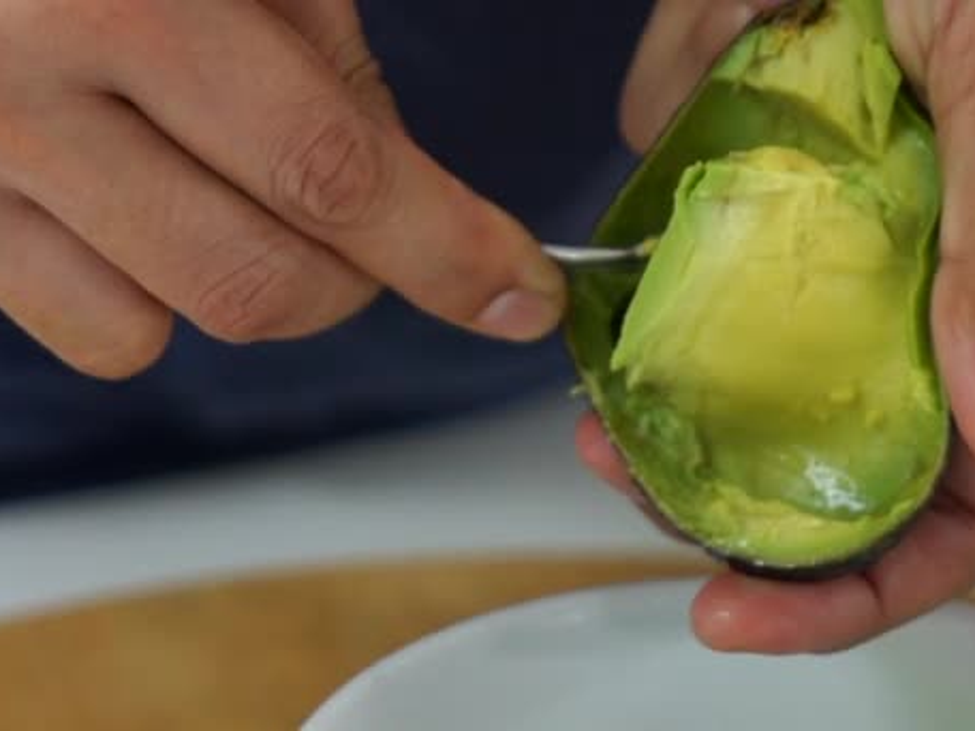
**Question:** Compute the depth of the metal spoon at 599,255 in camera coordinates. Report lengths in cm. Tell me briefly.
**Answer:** The metal spoon at 599,255 has a depth from the camera of 49.4 cm.

